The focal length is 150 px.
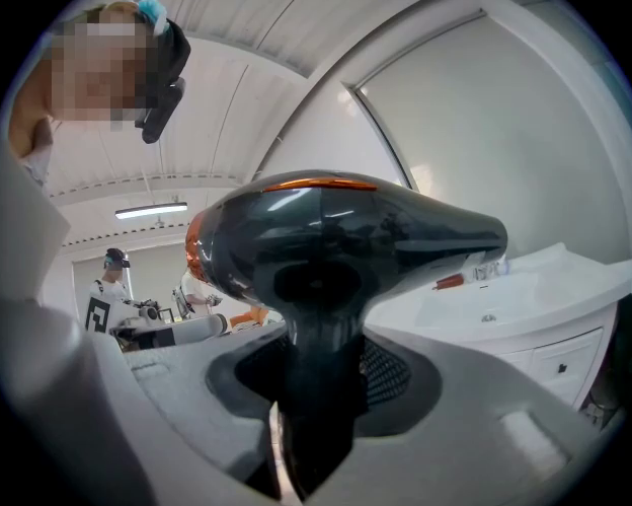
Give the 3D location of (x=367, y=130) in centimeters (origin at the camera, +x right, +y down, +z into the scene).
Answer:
(39.4, -94.0, 94.1)

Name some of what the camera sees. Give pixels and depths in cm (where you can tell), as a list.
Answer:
- sink counter (540, 289)
- hair dryer (337, 247): 6.3 cm

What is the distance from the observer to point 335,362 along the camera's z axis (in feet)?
0.251

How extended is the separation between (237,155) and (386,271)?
2821 mm

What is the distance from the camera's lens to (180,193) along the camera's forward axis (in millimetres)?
2265

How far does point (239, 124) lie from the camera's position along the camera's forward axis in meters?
1.502

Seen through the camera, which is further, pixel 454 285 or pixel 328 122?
pixel 328 122

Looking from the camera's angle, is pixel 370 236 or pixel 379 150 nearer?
pixel 370 236

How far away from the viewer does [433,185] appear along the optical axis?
2.647ft

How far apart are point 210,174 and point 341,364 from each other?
125.39 inches

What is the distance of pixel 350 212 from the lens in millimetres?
63

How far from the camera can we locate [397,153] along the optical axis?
950mm

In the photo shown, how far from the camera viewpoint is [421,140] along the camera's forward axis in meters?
0.795

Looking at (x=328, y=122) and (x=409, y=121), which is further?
(x=328, y=122)

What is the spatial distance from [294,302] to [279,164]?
2.319 m

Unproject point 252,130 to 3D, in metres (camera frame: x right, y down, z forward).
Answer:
(-0.879, -1.697, 1.666)

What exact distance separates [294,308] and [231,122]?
2422mm

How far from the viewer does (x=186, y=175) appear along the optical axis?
1976 mm
